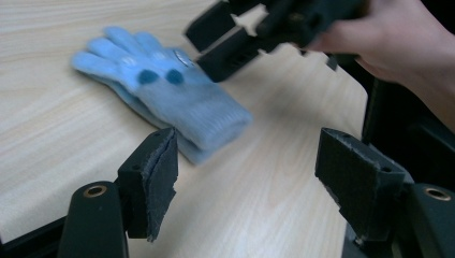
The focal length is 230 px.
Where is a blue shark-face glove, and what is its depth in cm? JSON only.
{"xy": [149, 72], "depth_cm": 16.5}
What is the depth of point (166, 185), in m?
0.087
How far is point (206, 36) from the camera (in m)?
0.188
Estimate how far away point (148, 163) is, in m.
0.071
